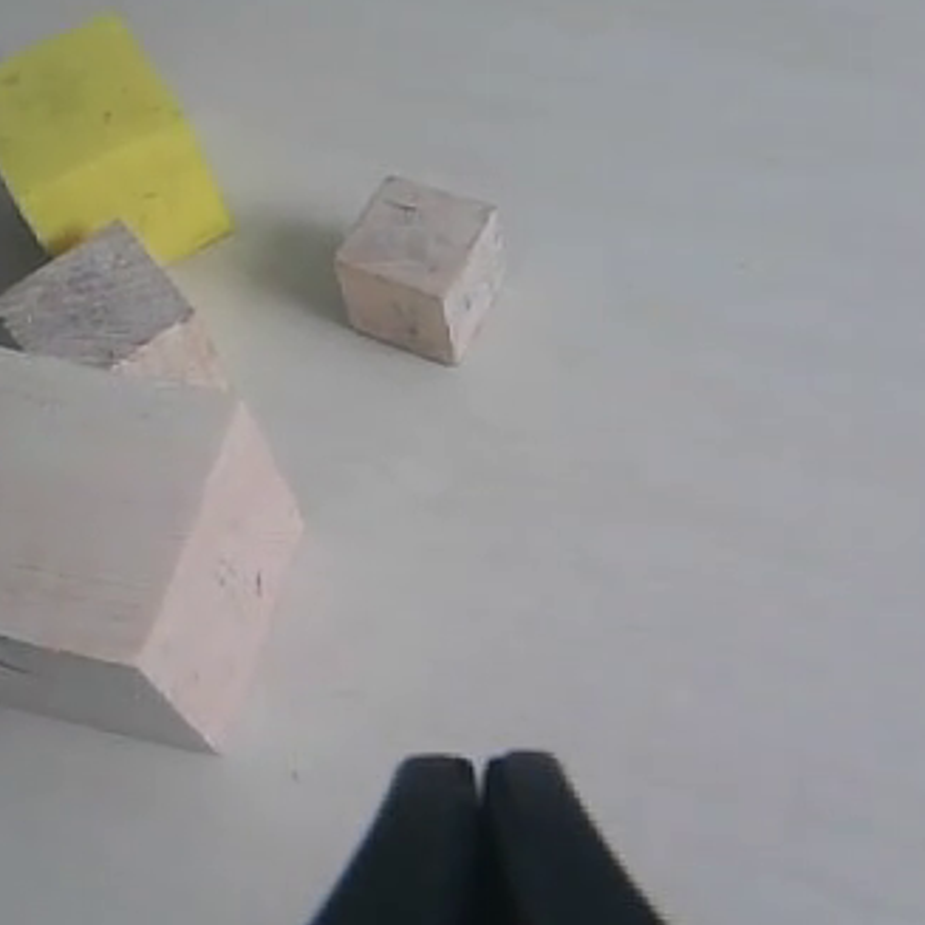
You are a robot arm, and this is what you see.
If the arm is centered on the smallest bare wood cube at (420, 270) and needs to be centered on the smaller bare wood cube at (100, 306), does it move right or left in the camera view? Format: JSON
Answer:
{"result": "left"}
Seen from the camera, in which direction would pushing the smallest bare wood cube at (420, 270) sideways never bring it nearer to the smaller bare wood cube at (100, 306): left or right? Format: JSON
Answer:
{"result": "right"}
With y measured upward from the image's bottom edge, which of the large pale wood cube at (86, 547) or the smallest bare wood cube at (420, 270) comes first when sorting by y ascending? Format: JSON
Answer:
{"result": "the large pale wood cube"}
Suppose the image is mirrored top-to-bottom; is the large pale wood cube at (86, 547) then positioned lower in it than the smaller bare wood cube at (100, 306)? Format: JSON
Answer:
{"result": "no"}
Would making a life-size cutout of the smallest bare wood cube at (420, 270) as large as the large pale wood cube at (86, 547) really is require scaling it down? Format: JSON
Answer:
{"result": "no"}
